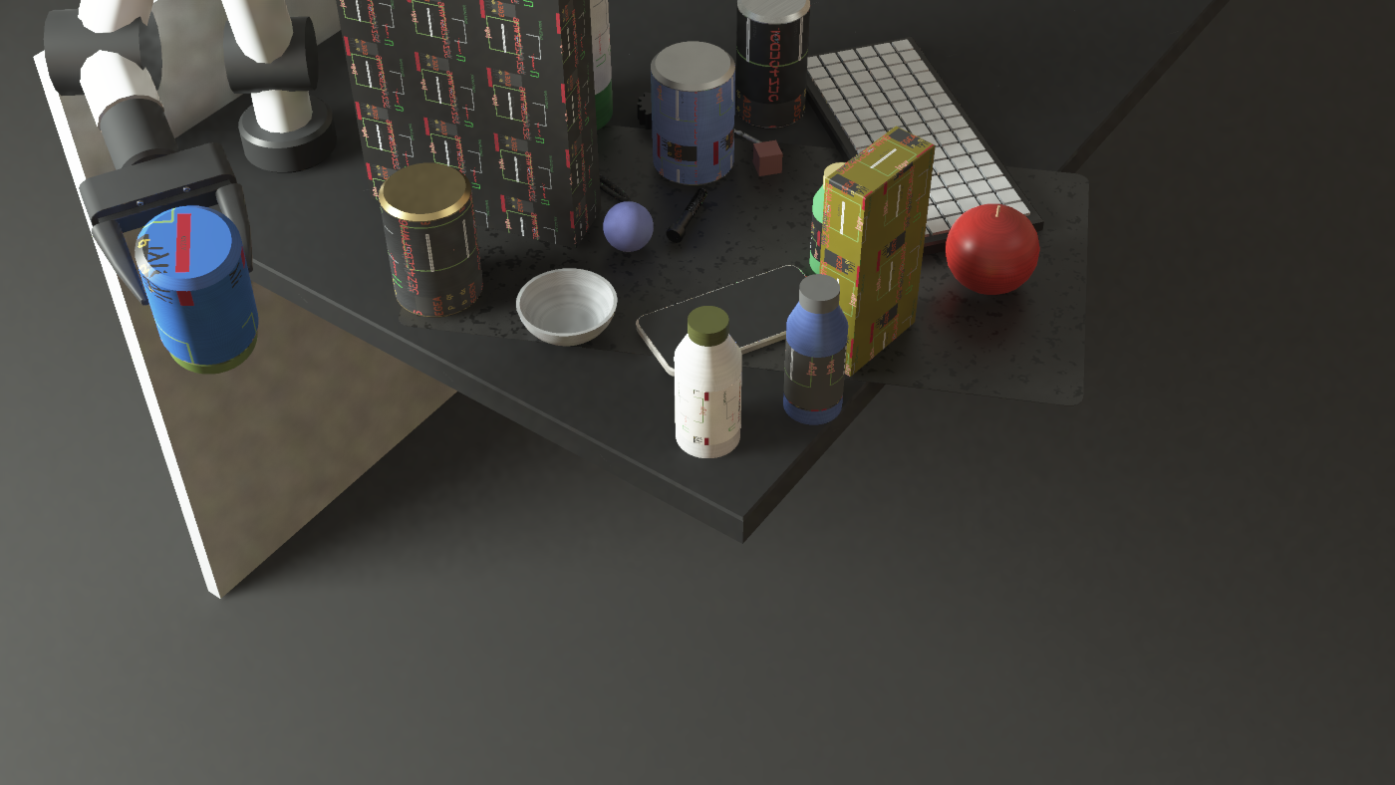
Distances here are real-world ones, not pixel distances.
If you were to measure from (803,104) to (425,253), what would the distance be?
0.43 metres

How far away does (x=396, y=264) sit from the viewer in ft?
4.59

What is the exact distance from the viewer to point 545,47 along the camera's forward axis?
1.35m

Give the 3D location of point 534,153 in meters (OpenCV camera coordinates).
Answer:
(-0.136, -0.199, 1.430)

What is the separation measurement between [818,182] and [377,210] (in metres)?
0.40

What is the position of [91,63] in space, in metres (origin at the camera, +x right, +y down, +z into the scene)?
(-0.453, -0.246, 1.283)

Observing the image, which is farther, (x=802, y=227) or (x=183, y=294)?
(x=802, y=227)

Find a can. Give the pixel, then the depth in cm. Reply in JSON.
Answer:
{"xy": [431, 239], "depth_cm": 136.5}

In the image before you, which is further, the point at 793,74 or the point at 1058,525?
the point at 1058,525

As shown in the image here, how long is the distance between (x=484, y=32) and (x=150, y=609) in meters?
0.94

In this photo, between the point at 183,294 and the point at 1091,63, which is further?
the point at 1091,63

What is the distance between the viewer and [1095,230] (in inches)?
96.57

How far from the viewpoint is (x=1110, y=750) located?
183.9cm

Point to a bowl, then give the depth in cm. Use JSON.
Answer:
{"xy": [566, 306], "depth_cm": 143.1}

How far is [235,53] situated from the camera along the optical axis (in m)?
1.49

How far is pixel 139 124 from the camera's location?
4.119 feet

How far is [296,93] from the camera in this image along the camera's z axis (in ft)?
5.03

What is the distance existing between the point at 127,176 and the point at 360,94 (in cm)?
26.8

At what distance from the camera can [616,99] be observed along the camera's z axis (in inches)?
64.86
